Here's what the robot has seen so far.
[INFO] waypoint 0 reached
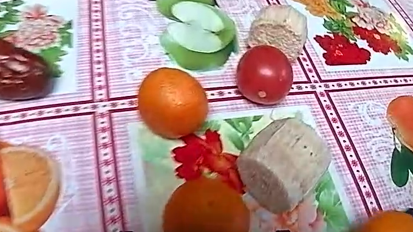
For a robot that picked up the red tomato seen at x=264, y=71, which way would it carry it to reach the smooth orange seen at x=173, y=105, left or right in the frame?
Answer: left
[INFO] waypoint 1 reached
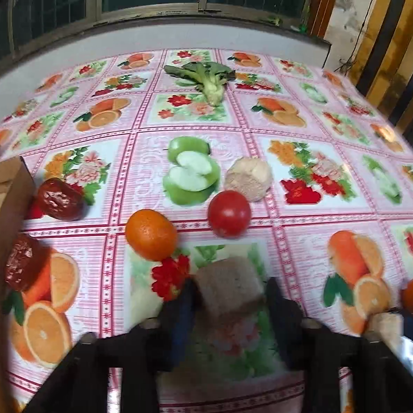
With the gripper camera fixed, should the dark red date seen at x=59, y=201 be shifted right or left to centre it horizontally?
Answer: right
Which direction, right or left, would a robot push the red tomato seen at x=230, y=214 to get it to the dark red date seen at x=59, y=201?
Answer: left
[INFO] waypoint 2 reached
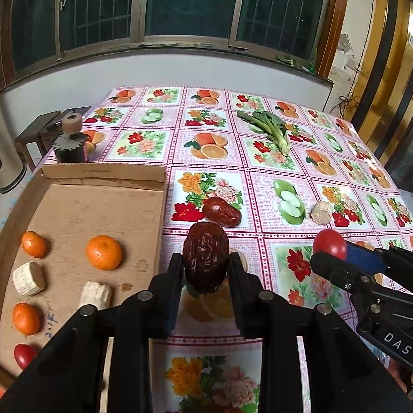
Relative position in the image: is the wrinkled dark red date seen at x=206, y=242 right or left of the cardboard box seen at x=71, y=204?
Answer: right
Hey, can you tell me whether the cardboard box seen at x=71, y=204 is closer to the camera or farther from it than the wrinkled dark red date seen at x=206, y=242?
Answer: farther
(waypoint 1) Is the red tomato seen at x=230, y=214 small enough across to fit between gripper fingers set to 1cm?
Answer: no
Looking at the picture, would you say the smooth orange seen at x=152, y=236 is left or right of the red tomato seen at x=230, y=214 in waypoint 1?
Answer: left
